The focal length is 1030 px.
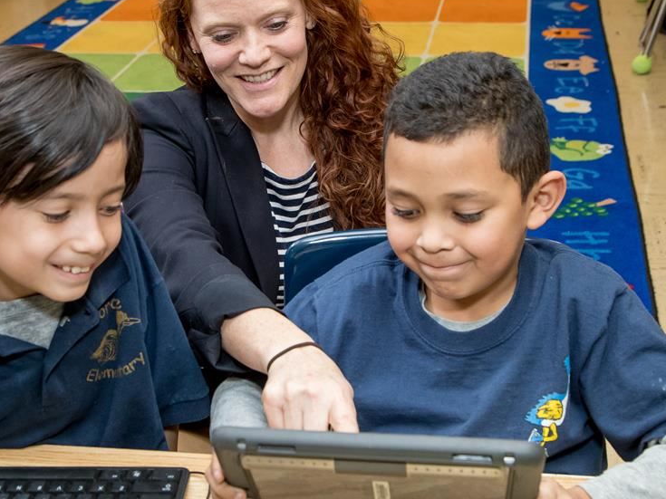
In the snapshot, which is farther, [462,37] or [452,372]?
[462,37]

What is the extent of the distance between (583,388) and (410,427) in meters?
0.19

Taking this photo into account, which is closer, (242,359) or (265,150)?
(242,359)

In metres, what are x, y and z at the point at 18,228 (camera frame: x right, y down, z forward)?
(-0.34, -0.02, 1.09)

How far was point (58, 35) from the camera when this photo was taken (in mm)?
5045

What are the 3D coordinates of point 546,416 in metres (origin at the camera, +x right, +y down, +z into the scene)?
(0.23, 0.18, 1.14)

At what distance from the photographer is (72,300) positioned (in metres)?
1.15

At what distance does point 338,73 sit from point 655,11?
341 cm

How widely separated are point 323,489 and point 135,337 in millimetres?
449

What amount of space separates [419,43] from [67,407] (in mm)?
3648

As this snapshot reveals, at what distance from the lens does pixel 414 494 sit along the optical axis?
2.88 ft

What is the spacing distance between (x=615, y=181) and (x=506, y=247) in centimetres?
246

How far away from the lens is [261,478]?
2.93ft

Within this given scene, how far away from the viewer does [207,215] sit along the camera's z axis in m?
1.58

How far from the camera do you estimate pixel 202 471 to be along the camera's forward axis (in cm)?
106

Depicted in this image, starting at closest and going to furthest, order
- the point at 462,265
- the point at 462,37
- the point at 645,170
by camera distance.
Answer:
the point at 462,265 < the point at 645,170 < the point at 462,37

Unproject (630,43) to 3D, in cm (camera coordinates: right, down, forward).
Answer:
(134, -93, 474)

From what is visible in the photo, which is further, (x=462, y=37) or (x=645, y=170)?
(x=462, y=37)

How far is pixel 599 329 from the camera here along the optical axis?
3.67 ft

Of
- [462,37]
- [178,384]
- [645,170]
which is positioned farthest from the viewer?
[462,37]

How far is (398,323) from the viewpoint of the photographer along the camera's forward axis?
118 cm

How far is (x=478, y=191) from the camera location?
1.08 m

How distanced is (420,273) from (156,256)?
0.41m
